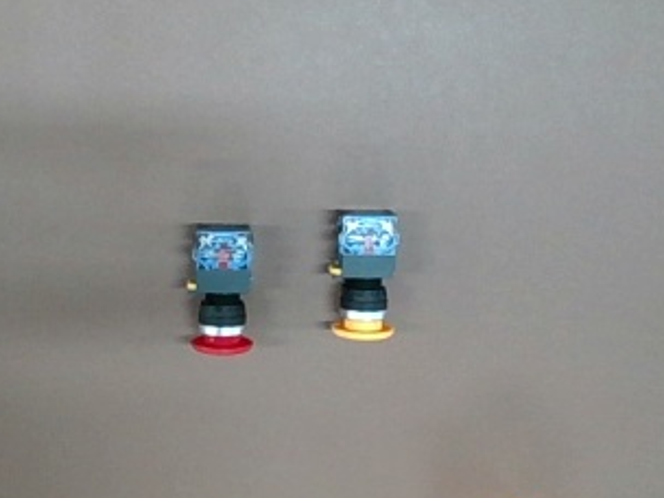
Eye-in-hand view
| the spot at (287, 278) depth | 20.9 in |
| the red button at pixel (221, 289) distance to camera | 19.8 in |
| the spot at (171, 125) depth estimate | 19.9 in |
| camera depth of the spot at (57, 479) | 21.3 in |
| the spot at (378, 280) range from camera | 20.5 in |
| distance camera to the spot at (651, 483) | 23.1 in |
